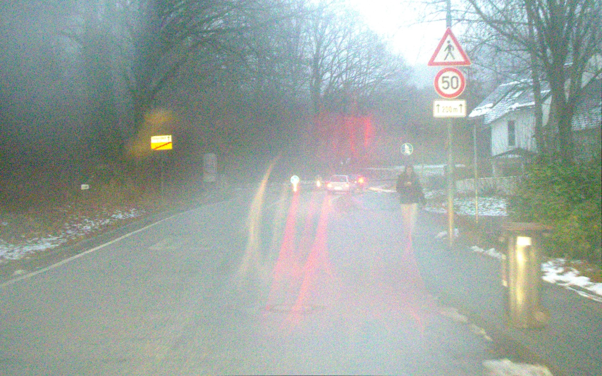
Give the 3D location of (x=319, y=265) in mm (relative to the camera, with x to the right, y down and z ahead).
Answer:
(338, 1347, 17952)

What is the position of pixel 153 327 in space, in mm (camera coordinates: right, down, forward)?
(-1466, 1437, 10842)

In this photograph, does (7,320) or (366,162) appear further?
(366,162)

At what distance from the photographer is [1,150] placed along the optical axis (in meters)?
25.5

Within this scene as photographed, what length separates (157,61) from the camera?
41.9 meters

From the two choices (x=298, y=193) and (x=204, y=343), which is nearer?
(x=204, y=343)

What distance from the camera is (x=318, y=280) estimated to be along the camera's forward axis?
51.7 ft

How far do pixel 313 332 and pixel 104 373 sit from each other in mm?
2837

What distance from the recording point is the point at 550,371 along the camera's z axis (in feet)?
26.0

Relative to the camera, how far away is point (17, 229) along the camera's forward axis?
25200 millimetres

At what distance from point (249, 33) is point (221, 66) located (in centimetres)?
185

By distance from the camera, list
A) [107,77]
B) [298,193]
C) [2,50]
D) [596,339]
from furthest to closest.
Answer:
[298,193]
[107,77]
[2,50]
[596,339]

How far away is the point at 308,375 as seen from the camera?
8.41 m

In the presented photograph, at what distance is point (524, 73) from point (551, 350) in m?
11.8

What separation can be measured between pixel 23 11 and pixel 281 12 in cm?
1387

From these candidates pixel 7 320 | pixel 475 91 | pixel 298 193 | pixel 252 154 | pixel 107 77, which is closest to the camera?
pixel 7 320

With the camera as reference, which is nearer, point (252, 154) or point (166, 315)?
point (166, 315)

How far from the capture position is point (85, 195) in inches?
1530

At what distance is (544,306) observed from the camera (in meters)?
11.5

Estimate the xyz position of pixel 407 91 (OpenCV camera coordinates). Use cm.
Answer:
(203, -172, 2015)

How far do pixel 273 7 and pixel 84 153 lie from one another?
29.0 ft

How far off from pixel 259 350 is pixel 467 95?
11.4m

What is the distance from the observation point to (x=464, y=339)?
1010 centimetres
